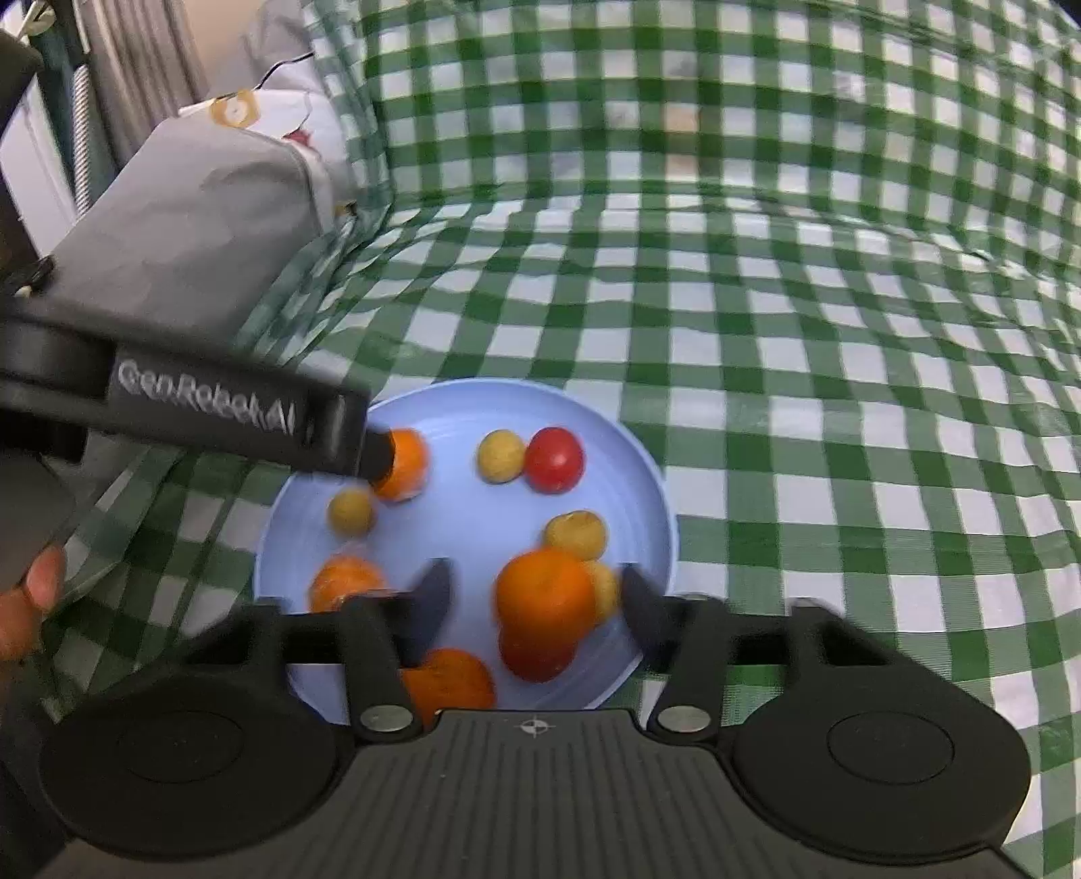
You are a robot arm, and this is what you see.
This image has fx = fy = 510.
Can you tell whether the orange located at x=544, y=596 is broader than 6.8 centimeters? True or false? false
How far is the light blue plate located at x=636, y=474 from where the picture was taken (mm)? Close to 234 millimeters.
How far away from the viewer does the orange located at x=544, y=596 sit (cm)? 17.7 centimeters, roughly.
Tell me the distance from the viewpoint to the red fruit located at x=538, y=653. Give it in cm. Estimated at 17.9 centimeters.
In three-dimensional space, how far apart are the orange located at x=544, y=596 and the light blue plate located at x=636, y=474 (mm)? Best guess: 83 millimeters.
